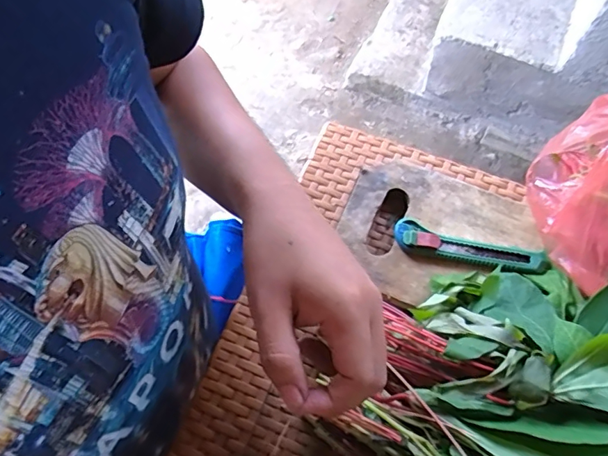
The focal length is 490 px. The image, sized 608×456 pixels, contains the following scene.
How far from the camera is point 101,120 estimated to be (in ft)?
0.764

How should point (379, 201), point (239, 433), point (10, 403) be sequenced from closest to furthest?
point (10, 403), point (239, 433), point (379, 201)

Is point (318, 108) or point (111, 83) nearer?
point (111, 83)

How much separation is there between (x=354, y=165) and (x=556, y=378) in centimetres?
28.7

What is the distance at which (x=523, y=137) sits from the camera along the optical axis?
147.7cm

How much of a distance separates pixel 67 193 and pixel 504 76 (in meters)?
1.368

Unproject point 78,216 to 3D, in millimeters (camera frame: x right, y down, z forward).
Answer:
(-105, -5, 228)

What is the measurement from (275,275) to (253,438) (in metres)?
0.186

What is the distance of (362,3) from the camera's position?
1.860 meters

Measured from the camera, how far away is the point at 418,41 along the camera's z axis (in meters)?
1.640

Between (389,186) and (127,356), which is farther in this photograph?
(389,186)

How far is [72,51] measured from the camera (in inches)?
8.49

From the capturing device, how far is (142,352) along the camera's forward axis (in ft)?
0.996

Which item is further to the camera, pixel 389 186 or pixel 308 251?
pixel 389 186

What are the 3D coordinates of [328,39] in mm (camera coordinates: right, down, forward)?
(90, -686, 1768)

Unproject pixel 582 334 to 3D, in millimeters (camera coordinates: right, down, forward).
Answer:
(206, 79, 360)

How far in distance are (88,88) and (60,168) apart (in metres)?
0.039

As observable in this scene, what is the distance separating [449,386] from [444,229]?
0.558 feet

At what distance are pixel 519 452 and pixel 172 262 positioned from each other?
265 millimetres

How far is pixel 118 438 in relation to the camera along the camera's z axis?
1.032 ft

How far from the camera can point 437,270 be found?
18.42 inches

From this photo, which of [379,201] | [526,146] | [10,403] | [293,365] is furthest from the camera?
[526,146]

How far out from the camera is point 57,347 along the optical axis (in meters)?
0.239
